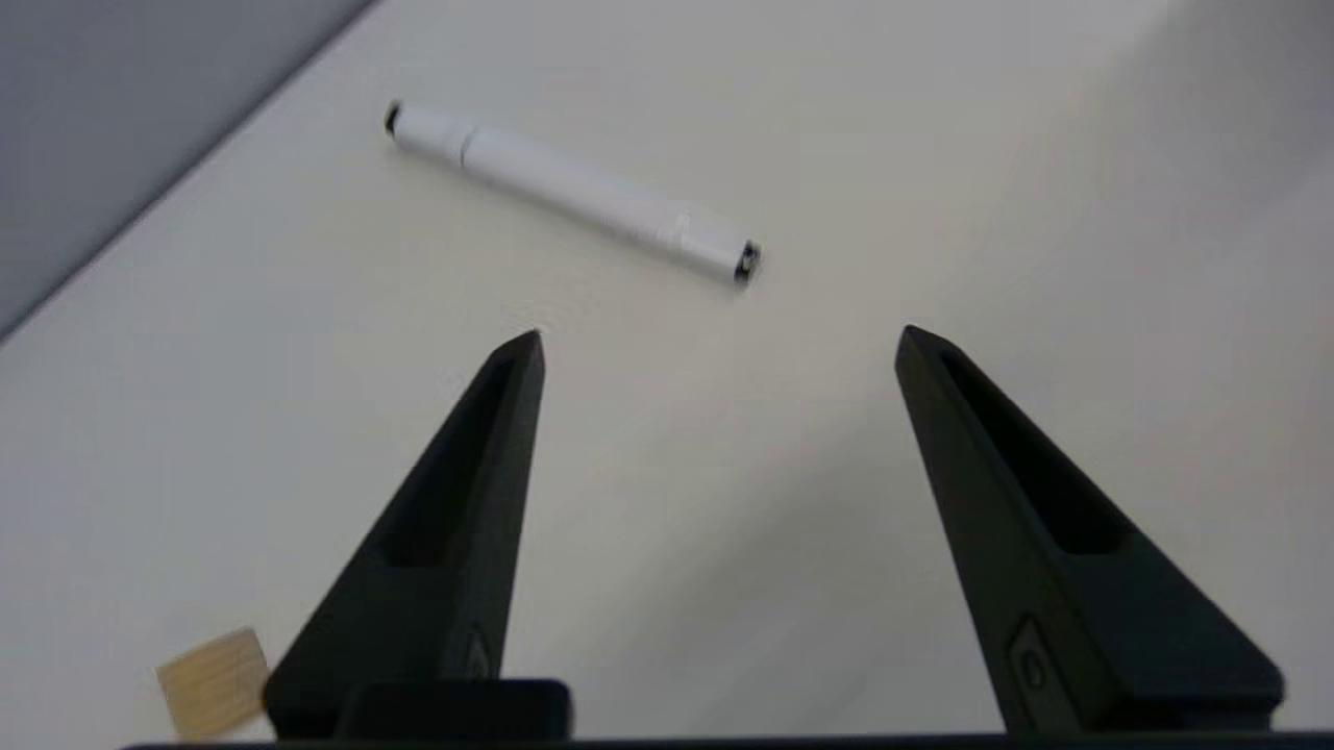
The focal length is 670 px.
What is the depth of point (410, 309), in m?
0.268
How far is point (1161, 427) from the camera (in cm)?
22.4
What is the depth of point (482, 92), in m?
0.277
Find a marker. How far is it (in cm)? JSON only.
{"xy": [497, 157], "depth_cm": 26.5}
